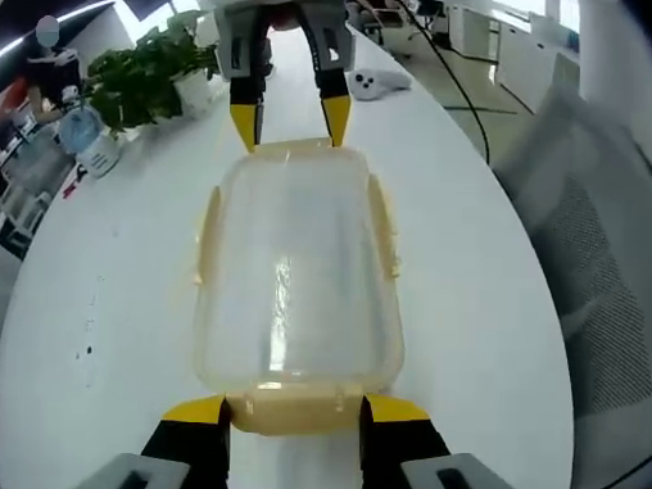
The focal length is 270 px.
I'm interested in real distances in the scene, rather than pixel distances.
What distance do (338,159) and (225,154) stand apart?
0.925 ft

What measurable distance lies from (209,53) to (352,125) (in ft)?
1.269

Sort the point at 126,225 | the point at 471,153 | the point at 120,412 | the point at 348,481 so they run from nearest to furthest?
1. the point at 348,481
2. the point at 120,412
3. the point at 471,153
4. the point at 126,225

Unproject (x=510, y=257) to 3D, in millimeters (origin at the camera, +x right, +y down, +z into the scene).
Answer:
(203, 9, 248)

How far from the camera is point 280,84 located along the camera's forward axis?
1.860ft

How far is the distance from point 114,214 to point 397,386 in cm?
53.6

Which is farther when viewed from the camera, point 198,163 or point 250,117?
point 198,163

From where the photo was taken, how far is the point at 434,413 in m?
0.180

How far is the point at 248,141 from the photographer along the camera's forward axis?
7.93 inches

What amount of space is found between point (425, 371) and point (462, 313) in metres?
0.065

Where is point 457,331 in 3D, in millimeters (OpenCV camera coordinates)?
(121, 75, 217)

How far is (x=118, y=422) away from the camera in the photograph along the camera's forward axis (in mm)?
194

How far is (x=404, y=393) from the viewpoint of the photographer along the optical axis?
19.5cm

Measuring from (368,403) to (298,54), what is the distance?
35.99 inches

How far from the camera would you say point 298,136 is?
1.352 feet

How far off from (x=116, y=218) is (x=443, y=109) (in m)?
0.633

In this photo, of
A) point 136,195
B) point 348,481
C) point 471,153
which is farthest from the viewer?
point 136,195

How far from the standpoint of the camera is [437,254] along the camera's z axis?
10.36 inches

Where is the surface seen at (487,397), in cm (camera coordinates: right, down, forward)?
(14.4, 12.7, 17.8)

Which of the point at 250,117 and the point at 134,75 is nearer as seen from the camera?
the point at 250,117

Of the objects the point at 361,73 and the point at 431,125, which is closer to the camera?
the point at 431,125

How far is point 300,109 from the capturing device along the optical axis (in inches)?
18.42

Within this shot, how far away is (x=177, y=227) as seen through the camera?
0.342 m
